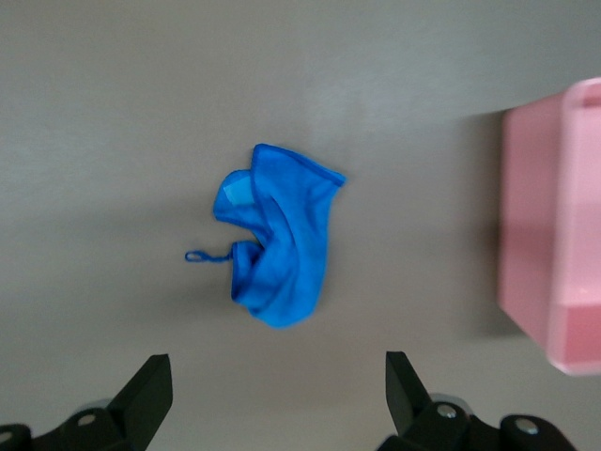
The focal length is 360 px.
Estimate the camera's range to the spot at pixel x=68, y=123. I need it in centimeters.
Answer: approximately 34.7 centimeters
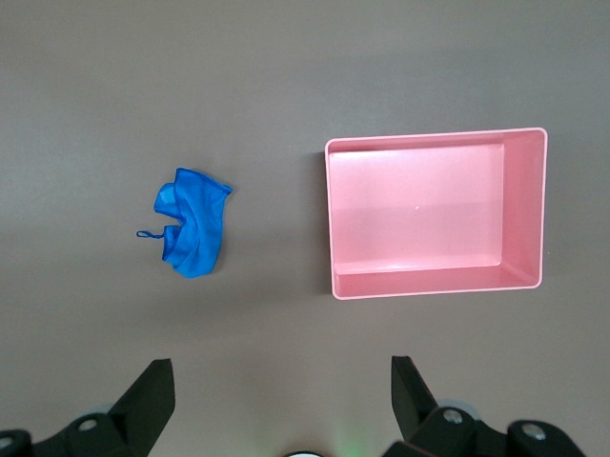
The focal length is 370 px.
Estimate the camera's range to the spot at pixel x=587, y=88. I need it in centimeters.
Answer: approximately 60.6 centimeters
